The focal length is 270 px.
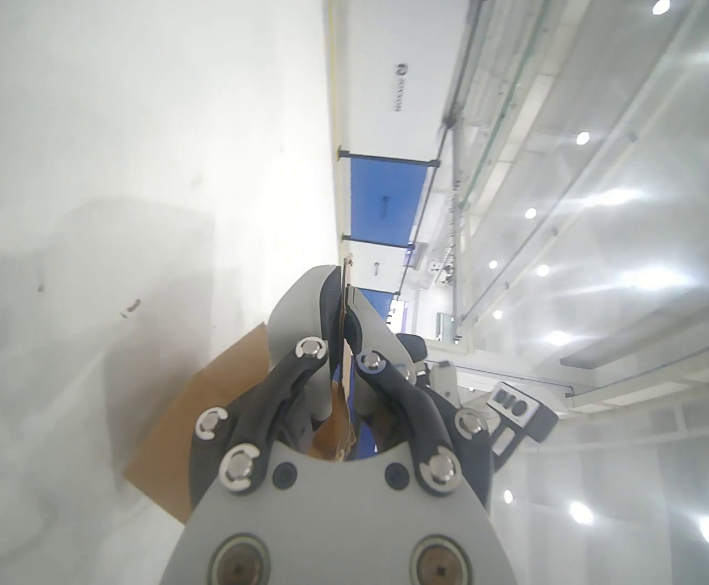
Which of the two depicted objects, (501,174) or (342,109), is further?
(501,174)

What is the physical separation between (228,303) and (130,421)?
0.343ft

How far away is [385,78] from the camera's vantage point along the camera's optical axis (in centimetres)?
239.1

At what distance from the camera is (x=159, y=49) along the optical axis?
0.114m

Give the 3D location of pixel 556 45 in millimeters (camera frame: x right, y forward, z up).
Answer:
(3274, 3640, 3803)

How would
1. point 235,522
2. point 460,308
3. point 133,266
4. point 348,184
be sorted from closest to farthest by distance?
point 235,522 → point 133,266 → point 348,184 → point 460,308

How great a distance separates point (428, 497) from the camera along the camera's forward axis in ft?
0.183

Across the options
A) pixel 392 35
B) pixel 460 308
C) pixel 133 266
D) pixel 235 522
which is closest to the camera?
pixel 235 522

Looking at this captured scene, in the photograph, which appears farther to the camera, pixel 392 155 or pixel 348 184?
pixel 348 184

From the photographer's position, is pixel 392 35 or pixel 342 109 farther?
pixel 342 109

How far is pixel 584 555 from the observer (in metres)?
3.518

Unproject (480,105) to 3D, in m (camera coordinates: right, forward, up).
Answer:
(2.436, 4.557, 3.336)

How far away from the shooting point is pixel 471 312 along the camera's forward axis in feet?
21.128

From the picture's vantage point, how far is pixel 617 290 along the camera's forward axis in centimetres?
370.3

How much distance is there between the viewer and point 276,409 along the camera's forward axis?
0.245 ft

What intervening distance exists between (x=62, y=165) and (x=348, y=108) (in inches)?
126.49

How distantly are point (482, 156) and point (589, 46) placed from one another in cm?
216.5

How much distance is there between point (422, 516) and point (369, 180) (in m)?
3.573

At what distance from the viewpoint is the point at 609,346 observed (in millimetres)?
4155

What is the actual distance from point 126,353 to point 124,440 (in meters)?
0.050

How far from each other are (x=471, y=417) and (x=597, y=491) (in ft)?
20.842

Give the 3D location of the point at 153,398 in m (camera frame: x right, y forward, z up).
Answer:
(-0.114, 0.153, -0.063)

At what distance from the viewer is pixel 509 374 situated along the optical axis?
5.236m
